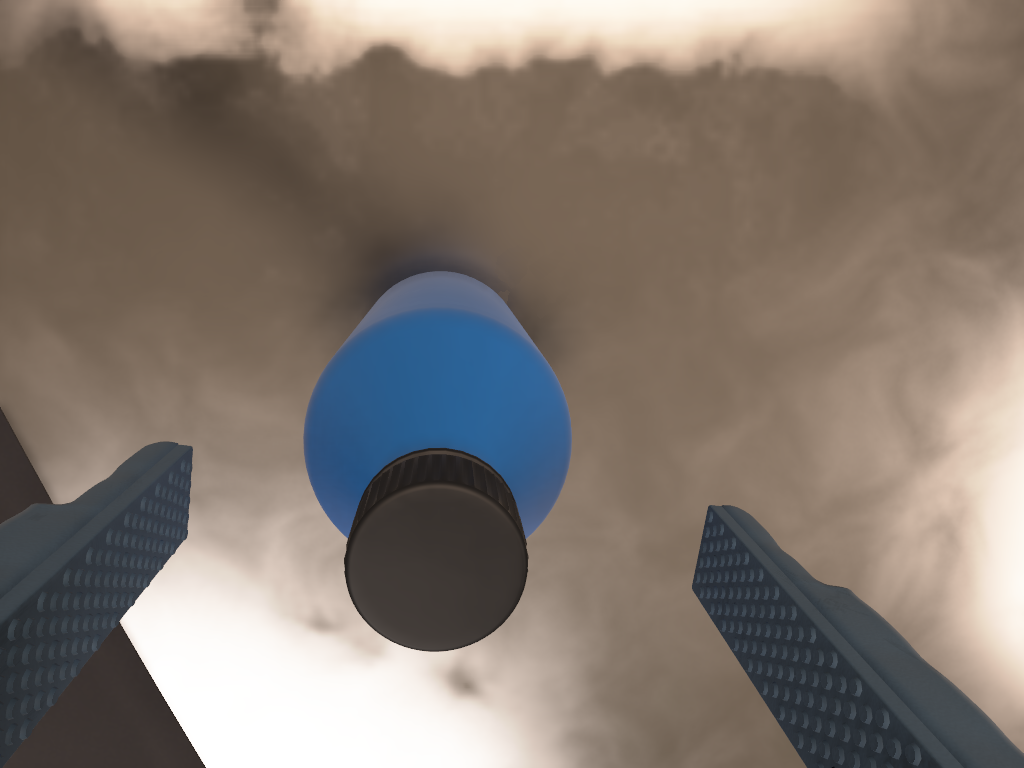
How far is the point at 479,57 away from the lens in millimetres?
323

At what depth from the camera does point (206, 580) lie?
1.172 feet

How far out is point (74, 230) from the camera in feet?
1.061

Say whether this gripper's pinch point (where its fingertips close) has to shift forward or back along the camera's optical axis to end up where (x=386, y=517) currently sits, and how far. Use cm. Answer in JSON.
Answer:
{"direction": "back", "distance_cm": 7.7}

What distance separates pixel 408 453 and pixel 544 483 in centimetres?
5.0

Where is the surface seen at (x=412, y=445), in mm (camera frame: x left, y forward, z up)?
(20, 160, -12)

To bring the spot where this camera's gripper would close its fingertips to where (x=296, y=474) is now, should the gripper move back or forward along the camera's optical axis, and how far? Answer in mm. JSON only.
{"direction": "forward", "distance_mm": 146}

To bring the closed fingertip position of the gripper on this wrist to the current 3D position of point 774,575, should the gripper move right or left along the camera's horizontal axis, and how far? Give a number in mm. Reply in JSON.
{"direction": "right", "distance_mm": 69}

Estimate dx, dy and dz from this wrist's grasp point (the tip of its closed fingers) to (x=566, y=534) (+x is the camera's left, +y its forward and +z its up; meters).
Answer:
(-0.040, 0.162, -0.034)

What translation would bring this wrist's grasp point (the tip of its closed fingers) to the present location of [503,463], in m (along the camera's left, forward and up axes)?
(-0.013, -0.038, 0.018)

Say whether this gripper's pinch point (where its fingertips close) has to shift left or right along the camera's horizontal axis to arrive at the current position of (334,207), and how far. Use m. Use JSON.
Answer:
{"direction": "left", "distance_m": 0.057}

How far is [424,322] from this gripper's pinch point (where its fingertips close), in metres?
0.051

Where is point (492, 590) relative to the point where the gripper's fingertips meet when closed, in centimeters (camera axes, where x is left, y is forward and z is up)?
(-1.2, -7.3, 0.1)

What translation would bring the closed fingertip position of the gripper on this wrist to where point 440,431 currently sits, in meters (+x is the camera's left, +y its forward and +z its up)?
(-0.001, -0.043, 0.025)

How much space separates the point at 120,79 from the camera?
12.35 inches

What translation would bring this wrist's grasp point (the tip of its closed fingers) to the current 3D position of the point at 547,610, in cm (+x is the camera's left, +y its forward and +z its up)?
(-3.1, 16.9, -7.0)

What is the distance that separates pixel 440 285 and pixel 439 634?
0.150 meters

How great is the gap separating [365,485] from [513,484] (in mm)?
31

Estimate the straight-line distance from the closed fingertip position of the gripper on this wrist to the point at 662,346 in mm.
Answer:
176

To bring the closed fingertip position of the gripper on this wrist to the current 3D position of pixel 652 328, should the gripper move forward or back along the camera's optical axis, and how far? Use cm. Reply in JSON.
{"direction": "forward", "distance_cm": 14.6}
